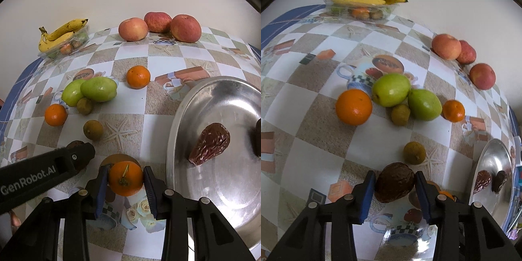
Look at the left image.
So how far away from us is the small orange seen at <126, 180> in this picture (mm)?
102 mm
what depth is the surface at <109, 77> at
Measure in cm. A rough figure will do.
21 cm
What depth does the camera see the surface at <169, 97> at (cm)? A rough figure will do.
17 cm
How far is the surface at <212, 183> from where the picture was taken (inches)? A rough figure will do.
4 in
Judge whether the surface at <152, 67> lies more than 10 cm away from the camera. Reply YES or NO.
YES
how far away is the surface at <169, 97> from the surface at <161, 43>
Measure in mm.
163 mm
